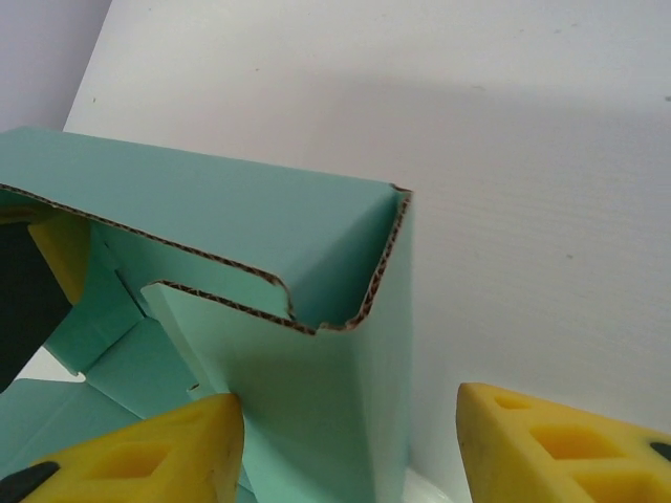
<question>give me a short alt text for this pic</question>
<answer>yellow gripper fingers around a teal box's edge</answer>
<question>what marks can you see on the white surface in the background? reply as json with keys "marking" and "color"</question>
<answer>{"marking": "small scattered specks", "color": "dark"}</answer>
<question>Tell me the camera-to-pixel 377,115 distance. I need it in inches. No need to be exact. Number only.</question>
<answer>7</answer>
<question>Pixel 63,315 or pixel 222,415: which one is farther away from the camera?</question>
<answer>pixel 63,315</answer>
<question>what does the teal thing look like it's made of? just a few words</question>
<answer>corrugated cardboard</answer>
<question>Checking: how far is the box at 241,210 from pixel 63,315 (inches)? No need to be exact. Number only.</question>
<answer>3</answer>
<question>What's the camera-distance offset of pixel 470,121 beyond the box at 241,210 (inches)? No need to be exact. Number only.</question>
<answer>3</answer>
